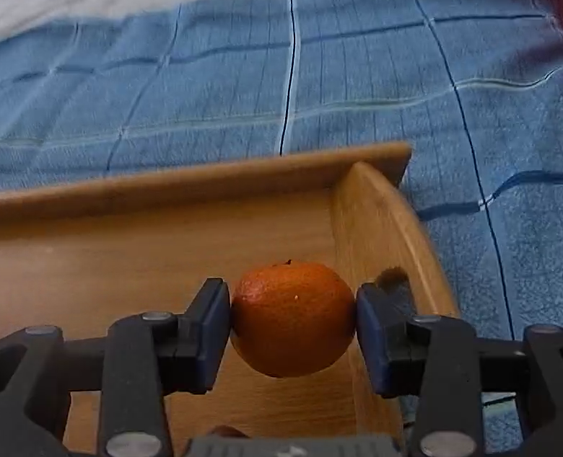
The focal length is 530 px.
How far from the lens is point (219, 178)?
26.5 centimetres

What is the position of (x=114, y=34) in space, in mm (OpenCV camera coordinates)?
(-158, -177, 463)

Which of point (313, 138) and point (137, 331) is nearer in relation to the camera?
point (137, 331)

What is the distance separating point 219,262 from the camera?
0.799 feet

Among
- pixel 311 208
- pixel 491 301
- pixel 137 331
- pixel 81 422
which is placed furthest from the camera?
pixel 311 208

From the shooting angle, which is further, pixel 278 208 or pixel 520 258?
pixel 278 208

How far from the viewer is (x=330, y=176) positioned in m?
0.261

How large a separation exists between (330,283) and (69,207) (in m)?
0.194

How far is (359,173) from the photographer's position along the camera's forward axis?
24.8 cm

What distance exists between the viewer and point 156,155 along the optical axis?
0.318 m

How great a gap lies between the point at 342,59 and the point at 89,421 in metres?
0.293

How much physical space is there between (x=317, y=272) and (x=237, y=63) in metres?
0.291

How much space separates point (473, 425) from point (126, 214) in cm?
23.8

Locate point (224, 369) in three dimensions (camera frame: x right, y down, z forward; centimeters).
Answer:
(-2.2, 5.5, 20.3)

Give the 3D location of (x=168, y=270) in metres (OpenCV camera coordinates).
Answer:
(-0.052, 0.020, 0.244)

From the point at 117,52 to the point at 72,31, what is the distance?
84 millimetres

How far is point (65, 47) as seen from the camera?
456 mm

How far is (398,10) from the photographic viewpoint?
41.1 centimetres

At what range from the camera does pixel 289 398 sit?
0.190m

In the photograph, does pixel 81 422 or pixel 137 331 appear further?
pixel 81 422

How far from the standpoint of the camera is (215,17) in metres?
0.448

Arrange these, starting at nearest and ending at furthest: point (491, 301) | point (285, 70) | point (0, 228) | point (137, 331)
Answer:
1. point (137, 331)
2. point (491, 301)
3. point (0, 228)
4. point (285, 70)

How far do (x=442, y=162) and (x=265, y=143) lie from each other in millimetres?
102
